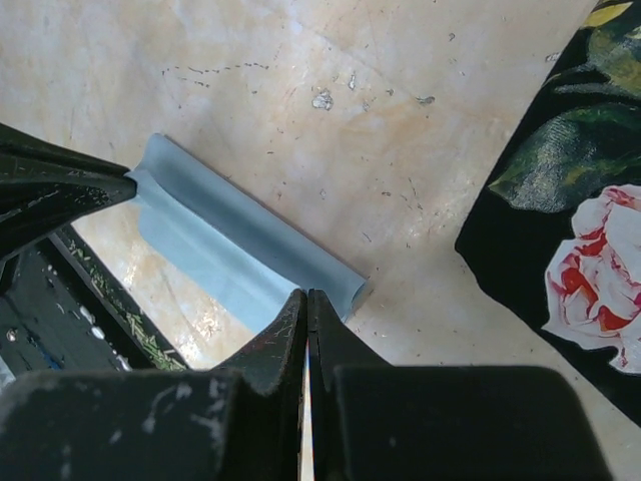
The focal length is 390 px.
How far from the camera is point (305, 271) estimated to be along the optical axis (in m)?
0.175

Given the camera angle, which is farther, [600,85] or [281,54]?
[281,54]

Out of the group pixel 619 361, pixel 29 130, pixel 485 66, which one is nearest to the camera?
pixel 619 361

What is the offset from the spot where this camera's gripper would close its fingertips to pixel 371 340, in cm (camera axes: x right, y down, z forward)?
(2.6, 2.2, 2.1)

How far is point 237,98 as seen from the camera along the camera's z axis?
0.607 ft

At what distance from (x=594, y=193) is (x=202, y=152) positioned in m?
0.167

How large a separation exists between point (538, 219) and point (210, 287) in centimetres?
15.7

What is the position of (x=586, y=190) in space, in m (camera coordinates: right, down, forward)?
(0.076, -0.015, 0.110)

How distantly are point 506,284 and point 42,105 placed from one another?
0.980ft

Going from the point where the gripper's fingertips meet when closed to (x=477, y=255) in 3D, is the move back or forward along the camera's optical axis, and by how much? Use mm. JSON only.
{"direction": "back", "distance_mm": 19}

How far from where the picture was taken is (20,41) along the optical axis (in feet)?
0.855

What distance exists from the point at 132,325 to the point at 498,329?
0.773 ft

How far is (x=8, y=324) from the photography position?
308 millimetres

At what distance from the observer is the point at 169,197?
0.667 ft

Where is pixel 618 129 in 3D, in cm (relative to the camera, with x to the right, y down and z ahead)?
(8.1, -3.1, 10.6)

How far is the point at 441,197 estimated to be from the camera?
14.8cm

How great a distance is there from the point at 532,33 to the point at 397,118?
5.1 cm

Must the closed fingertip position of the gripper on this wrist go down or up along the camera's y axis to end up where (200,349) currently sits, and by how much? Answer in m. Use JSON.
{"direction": "down", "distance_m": 0.039}

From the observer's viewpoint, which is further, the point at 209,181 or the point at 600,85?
the point at 209,181

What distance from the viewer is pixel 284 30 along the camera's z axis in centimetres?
16.9

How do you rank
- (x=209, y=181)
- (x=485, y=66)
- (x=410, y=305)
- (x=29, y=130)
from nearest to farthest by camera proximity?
(x=485, y=66)
(x=410, y=305)
(x=209, y=181)
(x=29, y=130)

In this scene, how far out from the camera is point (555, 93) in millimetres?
114

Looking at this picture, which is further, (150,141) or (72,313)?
(72,313)

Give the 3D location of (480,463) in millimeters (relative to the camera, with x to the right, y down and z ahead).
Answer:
(12, 17, 30)

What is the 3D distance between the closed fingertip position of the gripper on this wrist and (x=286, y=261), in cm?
3.5

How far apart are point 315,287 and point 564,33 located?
0.127 metres

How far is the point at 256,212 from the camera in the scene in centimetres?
18.6
